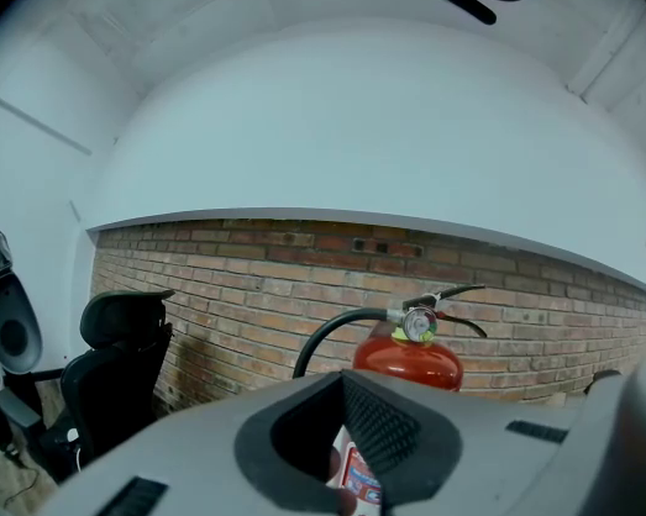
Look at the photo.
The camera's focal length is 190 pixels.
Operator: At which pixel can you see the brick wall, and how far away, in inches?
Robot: (256, 295), 26 in
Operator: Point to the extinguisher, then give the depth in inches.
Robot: (405, 359), 6 in
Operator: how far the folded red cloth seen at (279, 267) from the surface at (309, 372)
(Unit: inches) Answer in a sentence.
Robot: The camera can't see the folded red cloth from here.
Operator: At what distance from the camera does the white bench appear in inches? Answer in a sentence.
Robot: I can't answer that: there isn't a white bench in the photo.
